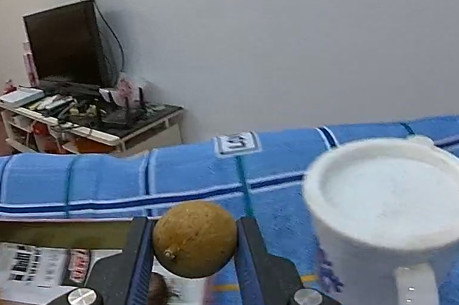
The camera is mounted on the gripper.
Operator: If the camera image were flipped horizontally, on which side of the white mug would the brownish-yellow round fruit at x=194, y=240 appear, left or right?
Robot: Right
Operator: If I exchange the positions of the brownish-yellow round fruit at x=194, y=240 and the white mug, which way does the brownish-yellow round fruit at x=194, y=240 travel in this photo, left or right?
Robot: Right
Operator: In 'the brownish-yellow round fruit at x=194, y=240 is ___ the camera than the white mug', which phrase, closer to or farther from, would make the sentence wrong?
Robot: Farther from
